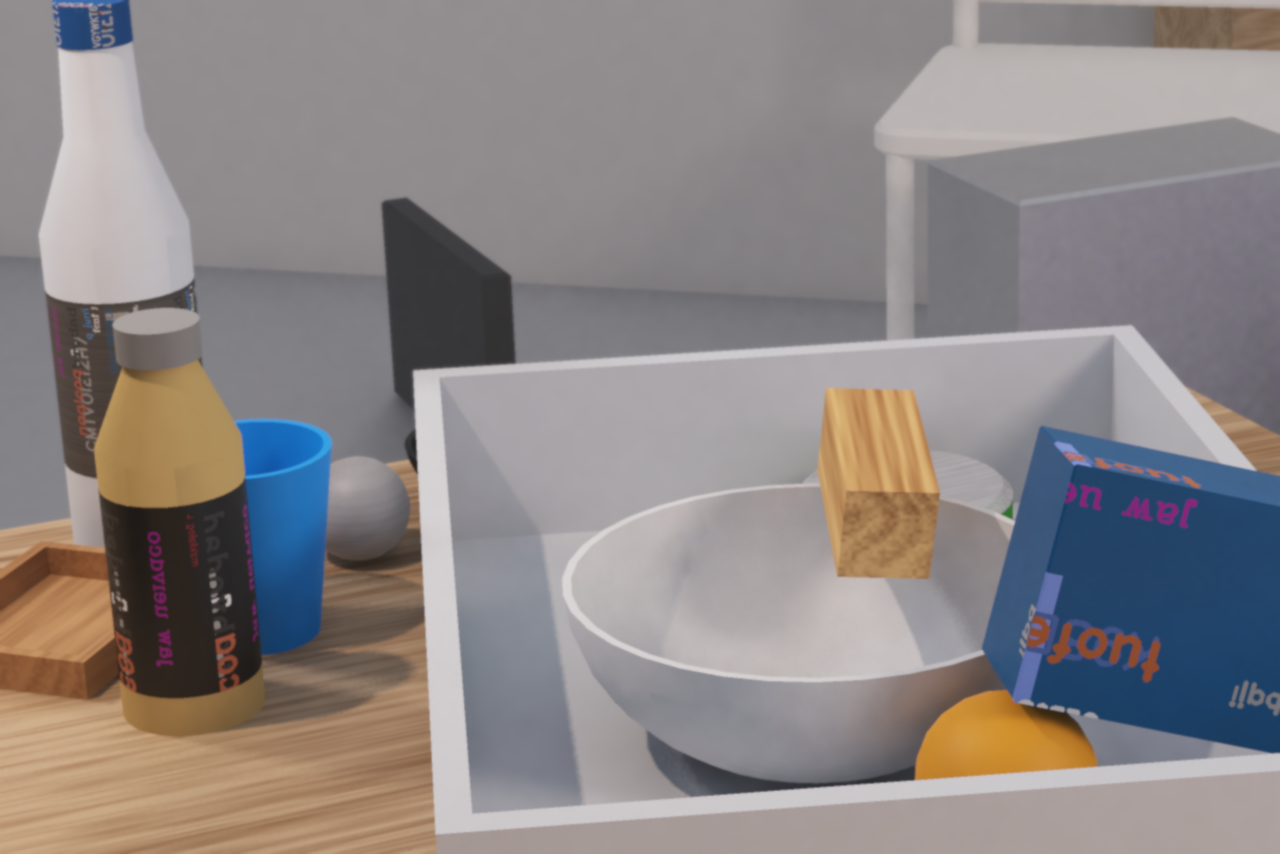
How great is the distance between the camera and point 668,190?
3.78 metres

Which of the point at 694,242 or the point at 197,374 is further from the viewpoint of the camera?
the point at 694,242

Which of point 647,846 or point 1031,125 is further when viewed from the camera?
point 1031,125

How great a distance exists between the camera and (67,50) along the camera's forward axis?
3.546 feet

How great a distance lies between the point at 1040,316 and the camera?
2.42 meters

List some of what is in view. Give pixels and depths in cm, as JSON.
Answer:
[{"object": "tray", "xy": [57, 622], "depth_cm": 108.1}, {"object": "bowl", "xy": [783, 620], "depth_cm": 101.8}]

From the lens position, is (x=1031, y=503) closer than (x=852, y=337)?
Yes

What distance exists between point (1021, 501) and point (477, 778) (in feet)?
0.70

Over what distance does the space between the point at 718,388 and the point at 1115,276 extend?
53.94 inches

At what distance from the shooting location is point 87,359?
3.630 ft

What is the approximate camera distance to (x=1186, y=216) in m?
2.45

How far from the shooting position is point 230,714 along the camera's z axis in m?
0.99

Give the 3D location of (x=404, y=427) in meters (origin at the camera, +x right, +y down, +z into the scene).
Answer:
(-0.285, 0.001, 3.343)

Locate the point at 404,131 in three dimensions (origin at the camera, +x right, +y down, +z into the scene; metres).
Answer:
(-0.330, -0.414, 3.864)

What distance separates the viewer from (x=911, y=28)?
3610 mm

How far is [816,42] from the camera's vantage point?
3.65 m

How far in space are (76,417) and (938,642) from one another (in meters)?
0.37

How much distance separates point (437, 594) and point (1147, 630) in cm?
23.5
